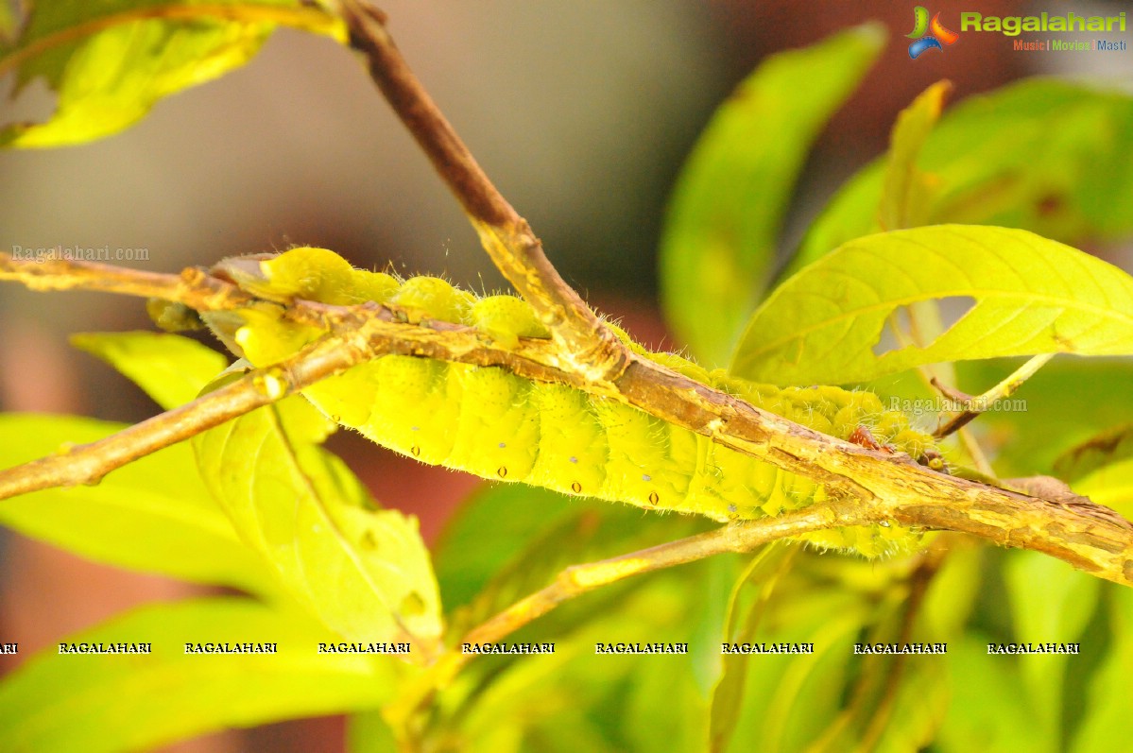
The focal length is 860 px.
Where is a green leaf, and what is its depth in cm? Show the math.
Position in the image: (749, 187)
Edges: (678, 336), (837, 34)
Size in the image = sqrt((837 - 678)^2 + (336 - 34)^2) = 341 px
Physical size: about 4.2 cm
Distance from the camera = focal length * physical size / size in the image = 860 * 4.2 / 341 = 10.6 cm
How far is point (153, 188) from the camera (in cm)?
9.7
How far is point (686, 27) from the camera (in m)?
0.108
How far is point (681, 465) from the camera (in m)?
0.066
